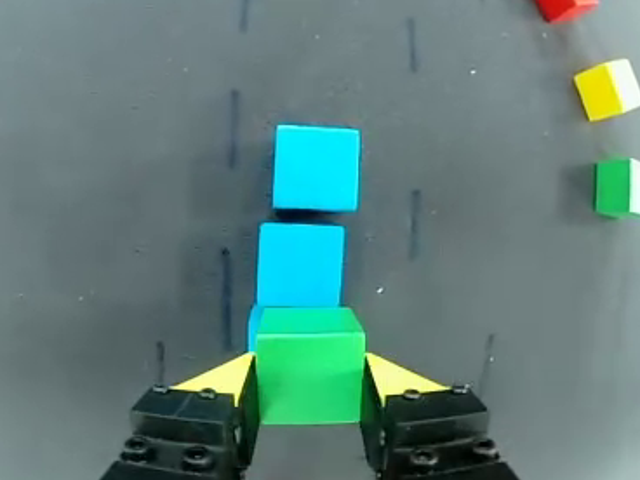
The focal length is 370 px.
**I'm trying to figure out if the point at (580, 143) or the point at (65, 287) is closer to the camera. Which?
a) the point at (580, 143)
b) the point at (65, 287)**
b

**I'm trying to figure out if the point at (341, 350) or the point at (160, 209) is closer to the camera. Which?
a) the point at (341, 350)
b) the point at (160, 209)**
a

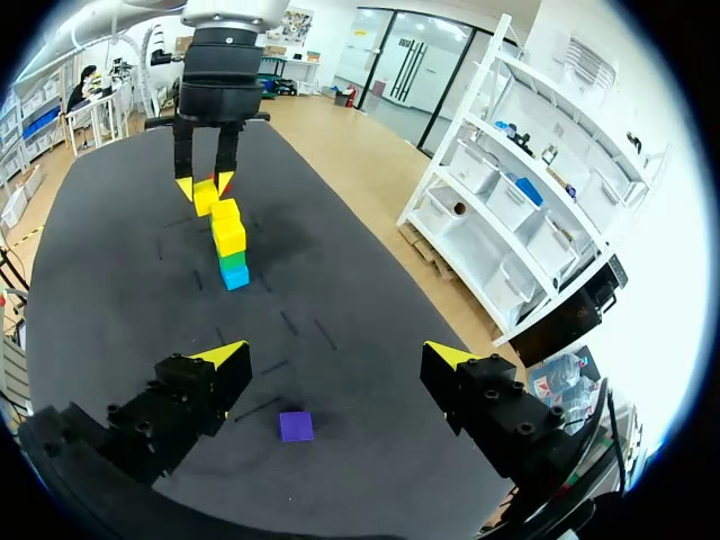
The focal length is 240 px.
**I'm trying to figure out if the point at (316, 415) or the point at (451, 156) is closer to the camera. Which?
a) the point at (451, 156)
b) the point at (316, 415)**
b

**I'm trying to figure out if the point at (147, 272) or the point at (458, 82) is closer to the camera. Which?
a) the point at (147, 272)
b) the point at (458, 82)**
a

